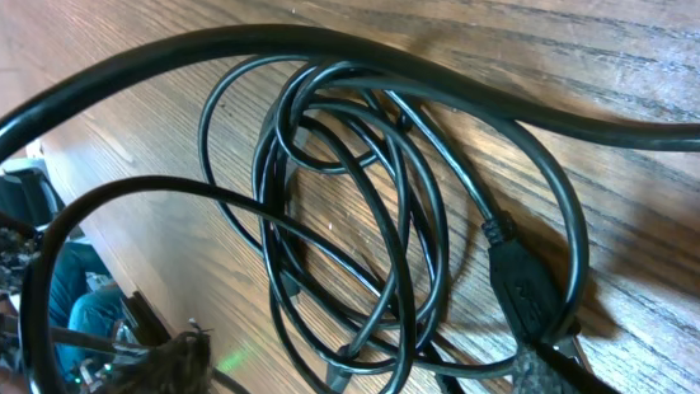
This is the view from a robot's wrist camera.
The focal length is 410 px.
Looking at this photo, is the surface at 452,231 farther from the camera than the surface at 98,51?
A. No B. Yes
A
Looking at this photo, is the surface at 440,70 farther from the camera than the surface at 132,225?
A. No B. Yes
A
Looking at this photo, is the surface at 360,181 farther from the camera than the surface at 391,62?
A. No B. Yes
B
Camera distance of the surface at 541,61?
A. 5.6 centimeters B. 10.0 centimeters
B
